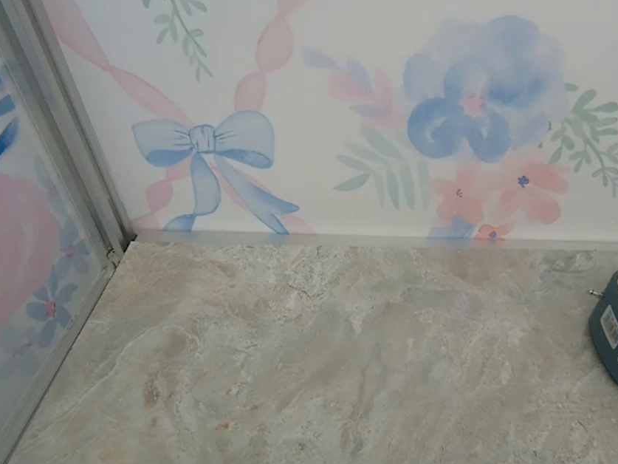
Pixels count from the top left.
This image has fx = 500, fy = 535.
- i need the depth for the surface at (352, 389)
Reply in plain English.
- Judging by eye, the surface at (352, 389) is 408 mm from the camera.
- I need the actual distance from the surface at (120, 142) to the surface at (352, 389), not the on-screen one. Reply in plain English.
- Going straight from the surface at (120, 142) to the surface at (352, 389) covers 335 mm.
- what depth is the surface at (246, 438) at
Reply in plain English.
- The depth of the surface at (246, 438) is 391 mm.
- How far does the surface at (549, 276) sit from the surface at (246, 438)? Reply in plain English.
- Going straight from the surface at (246, 438) to the surface at (549, 276) covers 317 mm.
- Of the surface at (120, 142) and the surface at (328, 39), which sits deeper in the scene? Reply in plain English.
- Looking at the surface at (120, 142) and the surface at (328, 39), the one further back is the surface at (120, 142).
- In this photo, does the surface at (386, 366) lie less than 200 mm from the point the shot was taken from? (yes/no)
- no
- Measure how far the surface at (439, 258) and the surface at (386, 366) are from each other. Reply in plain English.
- A string stretched from the surface at (439, 258) to the surface at (386, 366) would measure 137 mm.
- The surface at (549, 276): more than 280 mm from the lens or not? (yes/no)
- yes
